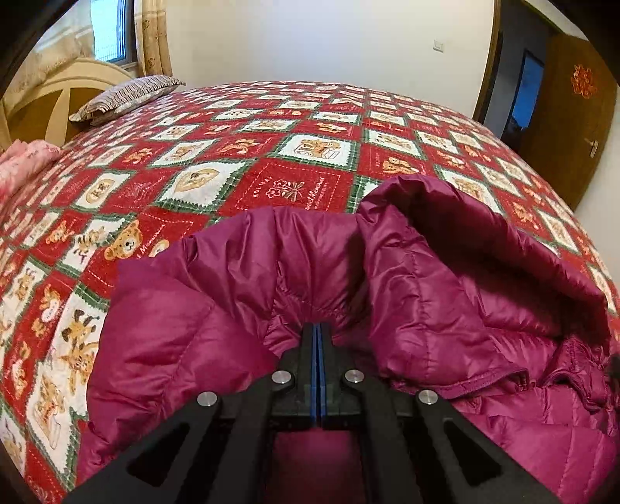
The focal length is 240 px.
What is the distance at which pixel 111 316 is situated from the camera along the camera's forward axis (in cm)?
8.1

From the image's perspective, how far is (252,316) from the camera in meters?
0.110

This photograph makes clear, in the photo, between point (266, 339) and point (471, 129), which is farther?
point (471, 129)

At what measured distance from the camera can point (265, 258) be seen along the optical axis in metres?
0.115

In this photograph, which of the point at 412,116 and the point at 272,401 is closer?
the point at 272,401

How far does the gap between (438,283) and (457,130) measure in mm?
610

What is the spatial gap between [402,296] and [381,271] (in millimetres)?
15

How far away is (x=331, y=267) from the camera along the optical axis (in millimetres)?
120

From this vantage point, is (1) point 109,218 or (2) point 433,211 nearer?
(2) point 433,211

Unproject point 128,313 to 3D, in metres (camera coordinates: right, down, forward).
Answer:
(-0.084, 0.021, 0.083)

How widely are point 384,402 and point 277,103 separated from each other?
1.900ft

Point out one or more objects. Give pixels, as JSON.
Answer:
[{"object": "brown door", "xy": [574, 116]}, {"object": "wooden headboard", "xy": [58, 89]}, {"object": "striped pillow", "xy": [128, 97]}]

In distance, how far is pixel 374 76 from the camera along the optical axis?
53.30 inches

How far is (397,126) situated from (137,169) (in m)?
0.453

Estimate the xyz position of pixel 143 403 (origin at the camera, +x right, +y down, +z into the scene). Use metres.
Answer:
(-0.075, 0.060, 0.073)

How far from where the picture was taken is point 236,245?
0.117m

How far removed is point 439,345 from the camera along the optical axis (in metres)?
0.079

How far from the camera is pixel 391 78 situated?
1337 millimetres
